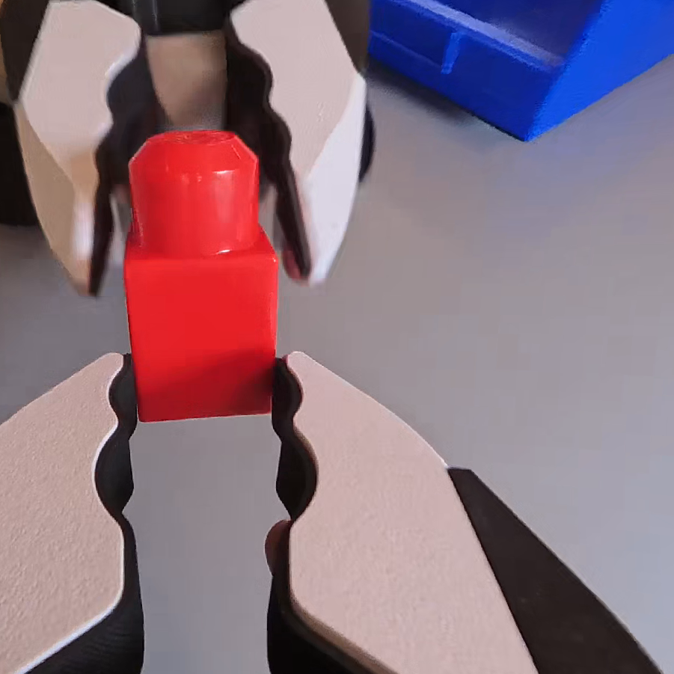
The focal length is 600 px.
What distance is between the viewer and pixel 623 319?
1.034 ft

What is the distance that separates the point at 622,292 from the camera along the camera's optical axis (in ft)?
1.073

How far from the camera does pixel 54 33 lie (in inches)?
6.19

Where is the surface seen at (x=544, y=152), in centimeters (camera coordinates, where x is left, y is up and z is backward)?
(-11.1, 10.3, -39.4)

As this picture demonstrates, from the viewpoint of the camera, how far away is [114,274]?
0.288m

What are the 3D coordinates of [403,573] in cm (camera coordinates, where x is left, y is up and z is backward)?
(-0.8, -3.0, -7.7)

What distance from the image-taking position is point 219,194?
0.377ft

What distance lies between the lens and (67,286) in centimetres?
28.1

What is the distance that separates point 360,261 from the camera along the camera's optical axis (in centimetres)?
31.8

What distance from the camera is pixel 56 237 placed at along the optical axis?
0.423ft

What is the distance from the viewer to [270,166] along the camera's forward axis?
0.157 metres
